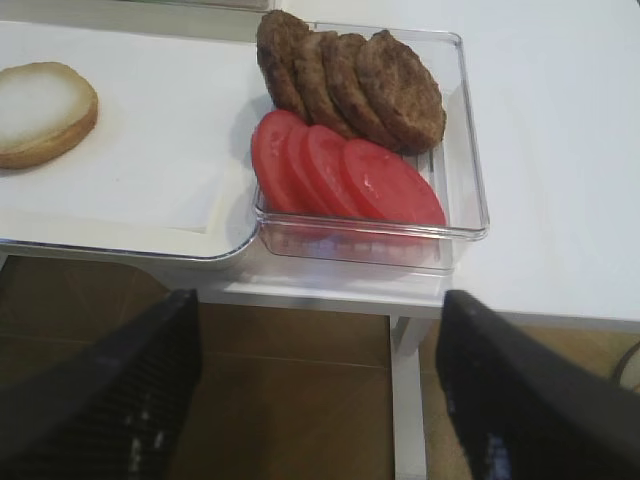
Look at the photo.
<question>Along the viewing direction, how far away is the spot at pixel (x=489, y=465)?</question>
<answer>9.7 cm.</answer>
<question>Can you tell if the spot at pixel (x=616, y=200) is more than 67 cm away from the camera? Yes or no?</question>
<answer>No</answer>
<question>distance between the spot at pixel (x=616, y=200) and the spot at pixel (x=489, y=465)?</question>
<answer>Estimated: 31.6 cm.</answer>
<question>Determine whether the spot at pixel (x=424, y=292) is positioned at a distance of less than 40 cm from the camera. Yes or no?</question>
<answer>Yes</answer>
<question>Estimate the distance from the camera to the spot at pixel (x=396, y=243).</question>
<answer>Roughly 28.8 cm.</answer>
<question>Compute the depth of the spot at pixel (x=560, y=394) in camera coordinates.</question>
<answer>Maybe 7.3 cm.</answer>
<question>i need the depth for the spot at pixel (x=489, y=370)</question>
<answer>That's 9.9 cm.</answer>
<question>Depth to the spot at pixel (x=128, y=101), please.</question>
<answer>It's about 38.6 cm away.</answer>
